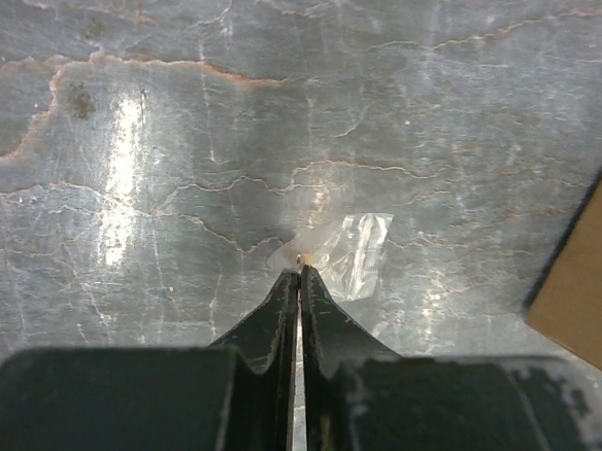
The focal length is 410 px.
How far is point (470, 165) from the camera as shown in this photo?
0.182m

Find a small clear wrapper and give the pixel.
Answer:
(356, 251)

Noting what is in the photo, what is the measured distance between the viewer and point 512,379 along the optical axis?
0.033 metres

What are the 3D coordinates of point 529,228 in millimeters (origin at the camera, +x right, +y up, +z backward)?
(113, -1, -197)

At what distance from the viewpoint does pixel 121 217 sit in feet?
0.508

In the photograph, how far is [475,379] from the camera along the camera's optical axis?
0.108 feet

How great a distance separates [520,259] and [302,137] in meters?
0.127

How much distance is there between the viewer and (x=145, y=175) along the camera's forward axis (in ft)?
0.503

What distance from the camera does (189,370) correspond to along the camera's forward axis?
0.034 meters

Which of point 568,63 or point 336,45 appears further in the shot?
point 568,63

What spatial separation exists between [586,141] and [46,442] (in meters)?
0.233

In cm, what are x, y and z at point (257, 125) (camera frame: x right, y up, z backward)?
(-1.7, 3.9, -15.8)

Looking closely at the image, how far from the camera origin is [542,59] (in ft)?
0.584

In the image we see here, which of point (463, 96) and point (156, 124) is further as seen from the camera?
point (463, 96)

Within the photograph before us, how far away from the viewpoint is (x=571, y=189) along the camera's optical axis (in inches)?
7.77

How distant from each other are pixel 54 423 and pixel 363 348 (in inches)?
2.34

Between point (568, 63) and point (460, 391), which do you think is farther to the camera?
point (568, 63)

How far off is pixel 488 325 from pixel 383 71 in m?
0.136
